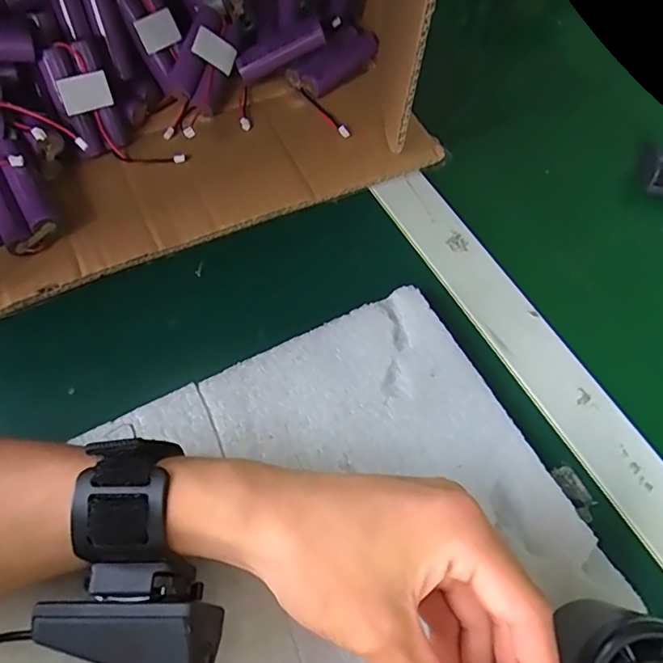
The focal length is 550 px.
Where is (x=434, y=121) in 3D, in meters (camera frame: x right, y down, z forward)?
(0.109, -0.222, 0.580)

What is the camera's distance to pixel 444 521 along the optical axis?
0.193 metres

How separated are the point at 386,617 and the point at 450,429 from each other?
121 mm

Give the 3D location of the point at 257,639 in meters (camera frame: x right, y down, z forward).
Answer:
(-0.033, 0.137, 0.243)

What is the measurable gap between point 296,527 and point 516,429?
148 mm

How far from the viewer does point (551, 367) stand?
323mm

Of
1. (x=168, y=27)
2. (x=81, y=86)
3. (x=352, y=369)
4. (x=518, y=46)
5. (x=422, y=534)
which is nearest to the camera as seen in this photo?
(x=422, y=534)

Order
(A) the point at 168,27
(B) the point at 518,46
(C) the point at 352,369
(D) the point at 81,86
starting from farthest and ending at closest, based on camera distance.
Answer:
1. (B) the point at 518,46
2. (A) the point at 168,27
3. (D) the point at 81,86
4. (C) the point at 352,369

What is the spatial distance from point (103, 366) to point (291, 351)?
10.7 centimetres

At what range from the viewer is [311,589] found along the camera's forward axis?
19.2 centimetres

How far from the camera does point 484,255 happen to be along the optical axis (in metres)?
0.362

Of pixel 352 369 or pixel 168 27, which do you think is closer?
pixel 352 369

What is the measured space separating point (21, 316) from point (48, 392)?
50 mm

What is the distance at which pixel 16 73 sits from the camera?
0.332 m

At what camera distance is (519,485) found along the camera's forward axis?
279mm

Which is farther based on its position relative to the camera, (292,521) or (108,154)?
(108,154)

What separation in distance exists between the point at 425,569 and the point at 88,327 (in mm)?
233

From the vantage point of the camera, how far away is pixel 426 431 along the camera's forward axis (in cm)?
28.8

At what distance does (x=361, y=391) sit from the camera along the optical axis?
0.296 m

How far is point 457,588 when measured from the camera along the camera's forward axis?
8.78 inches

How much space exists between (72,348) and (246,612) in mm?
173

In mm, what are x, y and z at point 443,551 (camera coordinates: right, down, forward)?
(39, 76, 190)

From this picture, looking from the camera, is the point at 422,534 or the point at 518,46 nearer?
the point at 422,534
